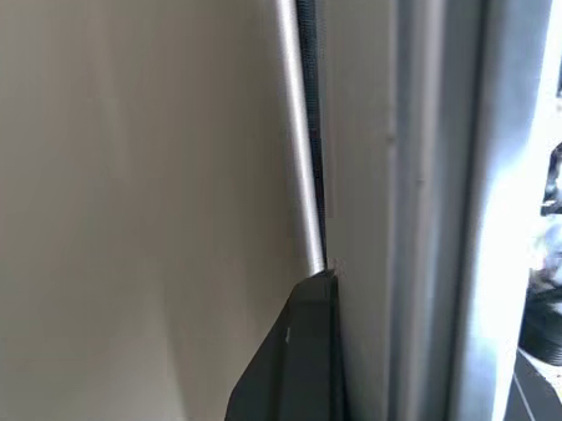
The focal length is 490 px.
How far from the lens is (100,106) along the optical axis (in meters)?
0.102

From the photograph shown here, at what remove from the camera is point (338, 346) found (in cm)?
6.8

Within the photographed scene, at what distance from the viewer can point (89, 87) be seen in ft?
0.329

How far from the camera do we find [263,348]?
0.070m

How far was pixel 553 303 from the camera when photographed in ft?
1.086

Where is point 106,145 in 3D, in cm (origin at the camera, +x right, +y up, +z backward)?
(-3.4, 1.3, -10.2)

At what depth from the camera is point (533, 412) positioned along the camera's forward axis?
0.197 ft

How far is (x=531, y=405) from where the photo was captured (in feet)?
0.201

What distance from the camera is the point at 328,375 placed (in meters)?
0.064

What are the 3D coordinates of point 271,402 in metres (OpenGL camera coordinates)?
(-0.001, -0.025, -0.063)

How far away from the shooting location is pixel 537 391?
63 millimetres
